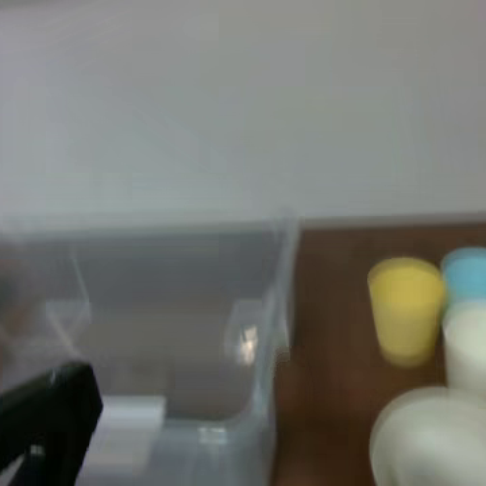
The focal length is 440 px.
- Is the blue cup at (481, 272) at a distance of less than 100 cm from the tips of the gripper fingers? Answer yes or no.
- yes
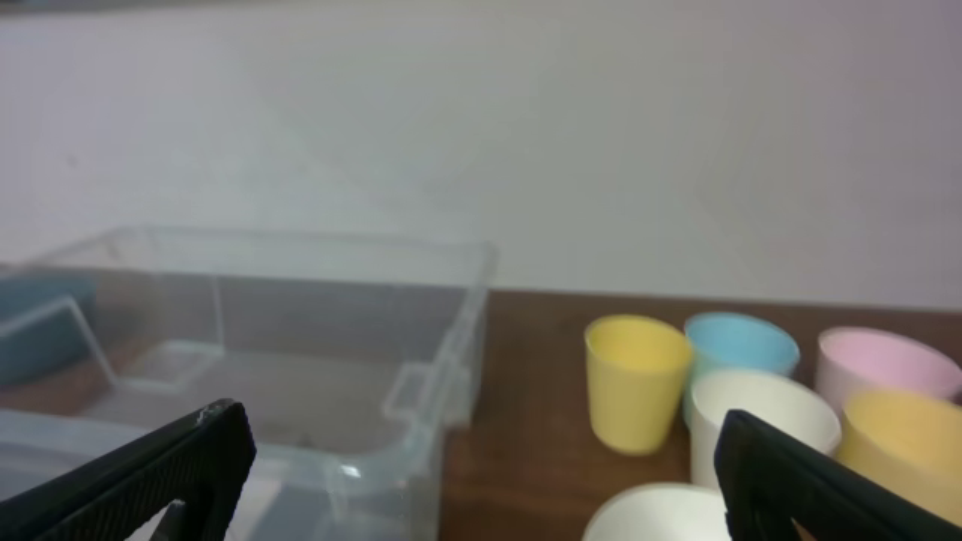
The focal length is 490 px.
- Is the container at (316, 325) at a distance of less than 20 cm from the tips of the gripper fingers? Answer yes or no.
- no
